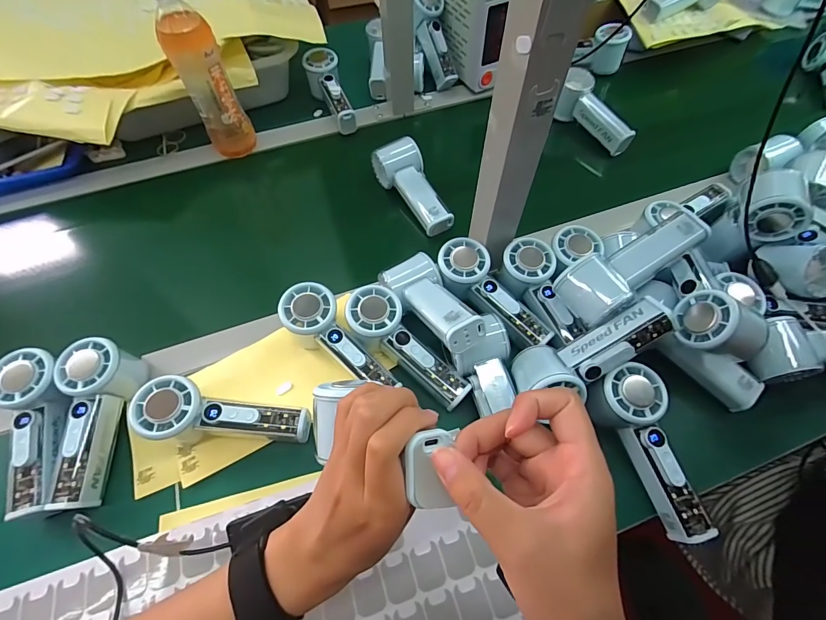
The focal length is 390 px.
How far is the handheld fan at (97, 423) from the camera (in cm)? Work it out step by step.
Opposite edges: (111, 340), (46, 510)
Real size ≈ 18.1 cm
Size in the image = sqrt((111 - 46)^2 + (510 - 340)^2) = 182 px
Distance from the camera = focal length * real size / size in the image = 390 * 18.1 / 182 = 38.8 cm
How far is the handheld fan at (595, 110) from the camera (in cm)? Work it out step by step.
Opposite edges: (562, 89), (635, 135)
Real size ≈ 13.3 cm
Size in the image = sqrt((635 - 562)^2 + (135 - 89)^2) = 86 px
Distance from the camera = focal length * real size / size in the image = 390 * 13.3 / 86 = 60.3 cm
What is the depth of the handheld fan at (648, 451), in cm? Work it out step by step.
Opposite edges: (613, 370), (700, 543)
Real size ≈ 18.3 cm
Size in the image = sqrt((700 - 613)^2 + (543 - 370)^2) = 194 px
Distance from the camera = focal length * real size / size in the image = 390 * 18.3 / 194 = 36.8 cm
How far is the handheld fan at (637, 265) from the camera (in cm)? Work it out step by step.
Opposite edges: (569, 310), (692, 213)
Real size ≈ 16.4 cm
Size in the image = sqrt((692 - 569)^2 + (310 - 213)^2) = 157 px
Distance from the camera = focal length * real size / size in the image = 390 * 16.4 / 157 = 40.7 cm
